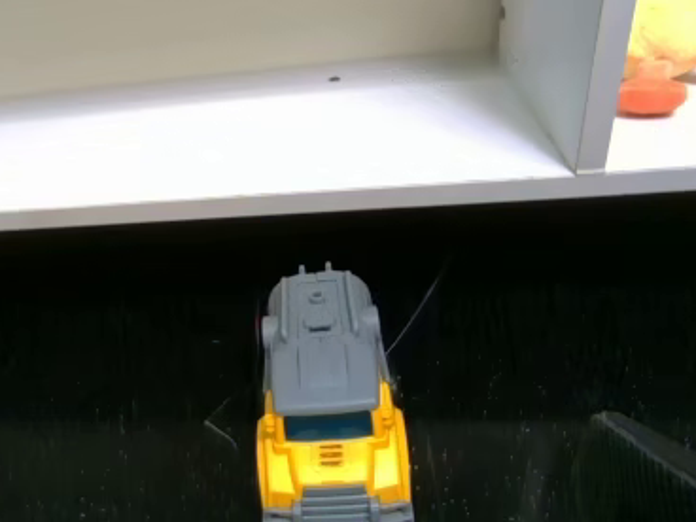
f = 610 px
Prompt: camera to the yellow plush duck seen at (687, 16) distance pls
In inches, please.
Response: I'd estimate 13.9 in.

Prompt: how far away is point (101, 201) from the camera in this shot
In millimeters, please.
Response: That's 305 mm.

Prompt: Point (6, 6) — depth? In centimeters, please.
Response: About 42.0 cm.

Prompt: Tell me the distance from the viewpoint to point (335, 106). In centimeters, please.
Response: It's roughly 38.9 cm from the lens.

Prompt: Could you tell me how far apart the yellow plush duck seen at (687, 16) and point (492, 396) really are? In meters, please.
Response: Just about 0.224 m.

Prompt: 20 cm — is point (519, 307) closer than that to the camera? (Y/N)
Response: N

